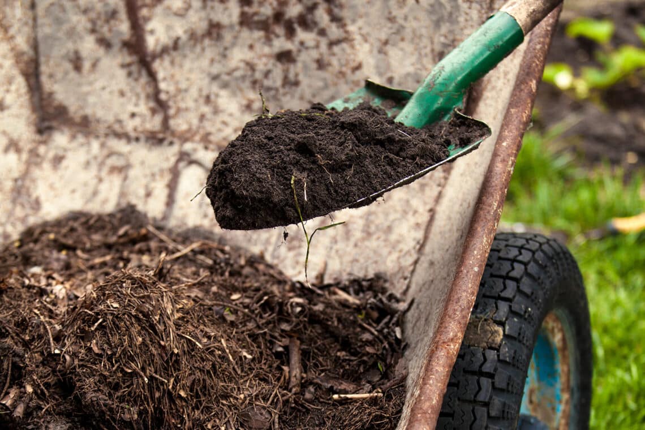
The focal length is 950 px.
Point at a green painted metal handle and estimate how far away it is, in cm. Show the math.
Pixel: (461, 71)
Opposite edges: (404, 124), (514, 19)
Apparent span = √((514 - 404)² + (124 - 19)²) = 152 px
Real span ≈ 12.8 cm
Depth = focal length × real span / apparent span = 950 × 12.8 / 152 = 80.0 cm
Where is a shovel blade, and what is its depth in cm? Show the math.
Pixel: (392, 110)
Opposite edges: (349, 94), (450, 161)
Apparent span = √((450 - 349)² + (161 - 94)²) = 121 px
Real span ≈ 11.0 cm
Depth = focal length × real span / apparent span = 950 × 11.0 / 121 = 86.4 cm
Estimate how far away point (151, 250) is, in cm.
97.2
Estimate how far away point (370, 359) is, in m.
0.845
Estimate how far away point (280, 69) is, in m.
1.023
